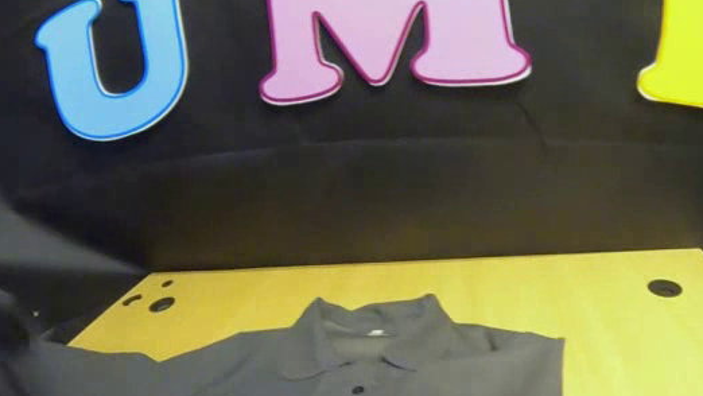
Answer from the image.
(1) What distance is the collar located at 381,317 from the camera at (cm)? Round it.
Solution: About 56 cm
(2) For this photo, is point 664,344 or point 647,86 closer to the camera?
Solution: Point 664,344
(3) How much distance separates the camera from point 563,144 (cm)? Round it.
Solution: About 56 cm
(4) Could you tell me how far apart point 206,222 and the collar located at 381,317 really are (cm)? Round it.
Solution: About 37 cm
